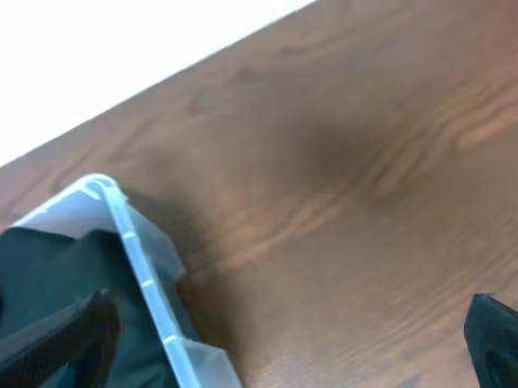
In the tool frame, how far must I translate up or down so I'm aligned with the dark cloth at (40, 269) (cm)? down 11.5 cm
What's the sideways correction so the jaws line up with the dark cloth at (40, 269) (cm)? left 22.0 cm
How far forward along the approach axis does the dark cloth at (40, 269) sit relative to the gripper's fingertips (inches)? 6.8 in
